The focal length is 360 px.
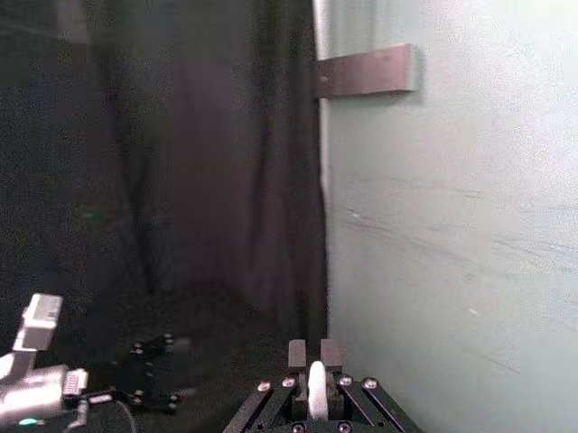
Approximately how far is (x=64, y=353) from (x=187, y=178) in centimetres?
44.1

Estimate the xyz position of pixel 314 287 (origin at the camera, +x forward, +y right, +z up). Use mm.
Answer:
(996, 73, -197)

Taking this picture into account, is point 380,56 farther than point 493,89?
Yes

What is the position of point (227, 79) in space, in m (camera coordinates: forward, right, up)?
(0.812, -0.141, 0.315)

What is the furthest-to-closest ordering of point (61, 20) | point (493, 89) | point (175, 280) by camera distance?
point (175, 280) > point (61, 20) > point (493, 89)

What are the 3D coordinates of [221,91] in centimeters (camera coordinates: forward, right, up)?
(81.6, -15.4, 28.9)

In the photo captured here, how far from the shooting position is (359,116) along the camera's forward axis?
81.8 cm

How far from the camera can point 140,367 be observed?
461mm

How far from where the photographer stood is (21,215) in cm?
69.8

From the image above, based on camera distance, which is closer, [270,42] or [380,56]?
[380,56]

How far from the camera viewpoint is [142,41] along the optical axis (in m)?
0.726

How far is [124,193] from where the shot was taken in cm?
78.6

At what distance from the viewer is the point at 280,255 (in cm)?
98.5

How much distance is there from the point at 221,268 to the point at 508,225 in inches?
26.43

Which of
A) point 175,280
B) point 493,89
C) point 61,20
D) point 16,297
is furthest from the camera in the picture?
point 175,280

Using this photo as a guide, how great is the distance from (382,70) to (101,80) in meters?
0.564

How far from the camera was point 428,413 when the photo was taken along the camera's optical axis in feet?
2.799

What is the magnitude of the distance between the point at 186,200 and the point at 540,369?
804 mm

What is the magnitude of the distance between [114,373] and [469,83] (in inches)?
28.09

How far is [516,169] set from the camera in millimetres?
594

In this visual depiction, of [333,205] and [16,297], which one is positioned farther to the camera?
[333,205]

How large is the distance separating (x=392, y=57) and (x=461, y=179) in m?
0.271

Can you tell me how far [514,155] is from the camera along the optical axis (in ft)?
1.937
